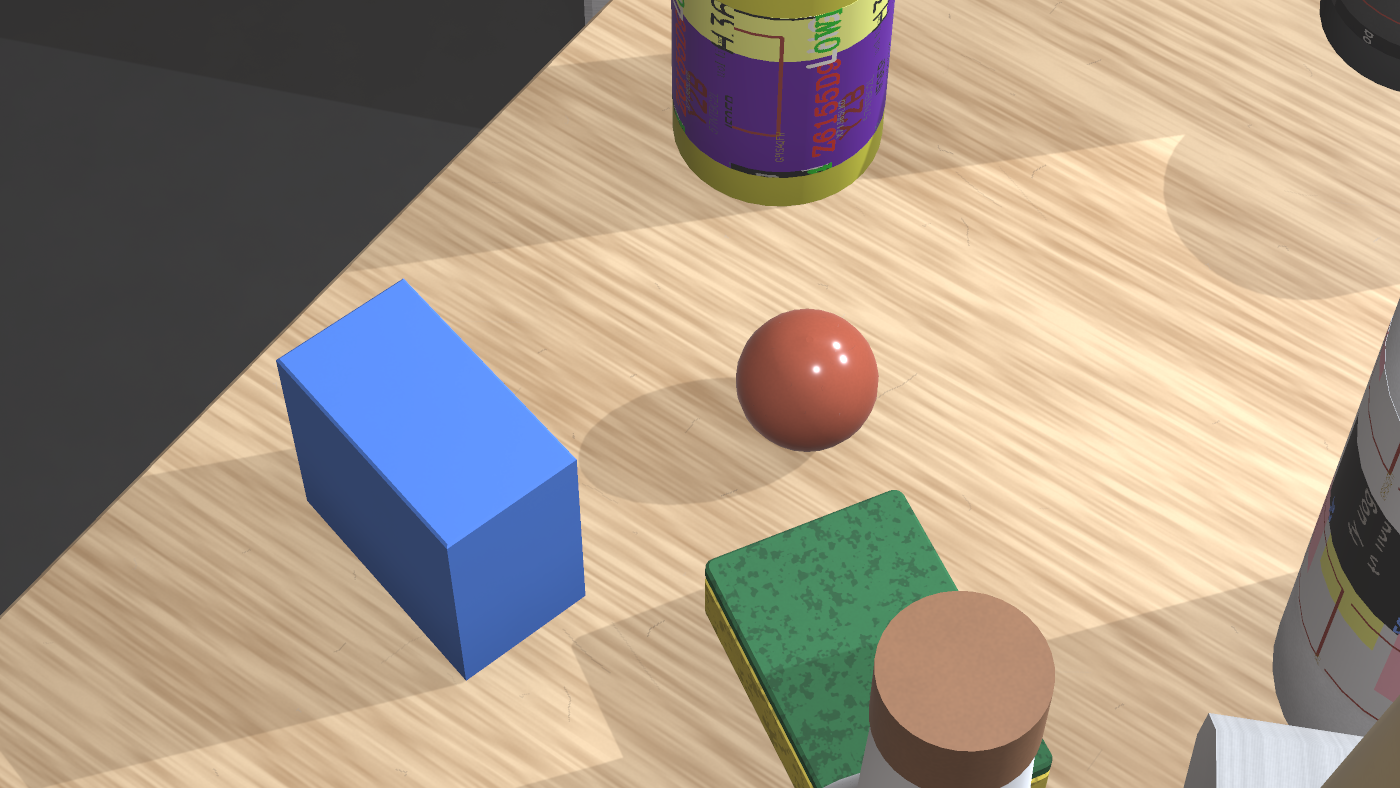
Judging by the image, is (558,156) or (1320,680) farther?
(558,156)

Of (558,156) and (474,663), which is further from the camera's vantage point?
(558,156)

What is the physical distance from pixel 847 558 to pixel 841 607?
0.053ft

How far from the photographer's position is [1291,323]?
33.99 inches

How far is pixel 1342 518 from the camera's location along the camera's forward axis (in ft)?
2.330

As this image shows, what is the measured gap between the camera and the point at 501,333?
860 mm

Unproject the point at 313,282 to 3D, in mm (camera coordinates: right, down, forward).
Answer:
(-261, -75, 1862)

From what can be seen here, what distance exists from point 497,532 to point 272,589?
0.326 ft

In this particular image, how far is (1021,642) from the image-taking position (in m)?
0.459

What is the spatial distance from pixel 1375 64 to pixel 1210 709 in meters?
0.247

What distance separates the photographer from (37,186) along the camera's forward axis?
1907 mm

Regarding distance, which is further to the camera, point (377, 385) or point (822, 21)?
point (822, 21)

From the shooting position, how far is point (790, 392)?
2.640 feet

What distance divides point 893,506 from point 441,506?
0.452 feet

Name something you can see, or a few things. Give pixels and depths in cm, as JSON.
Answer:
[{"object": "box", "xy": [435, 477], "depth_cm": 74.1}]

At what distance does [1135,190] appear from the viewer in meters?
0.892

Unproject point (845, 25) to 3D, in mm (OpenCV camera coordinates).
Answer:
(43, -110, 822)

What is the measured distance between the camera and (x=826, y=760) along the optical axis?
74.9 centimetres
